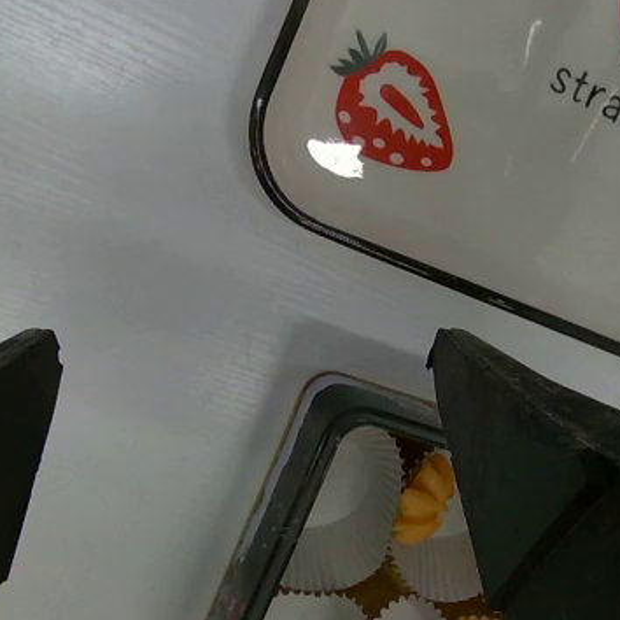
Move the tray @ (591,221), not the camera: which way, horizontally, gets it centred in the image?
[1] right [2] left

2

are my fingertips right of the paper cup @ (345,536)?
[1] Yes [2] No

2

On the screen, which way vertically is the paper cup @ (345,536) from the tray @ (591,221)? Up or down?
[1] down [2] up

1

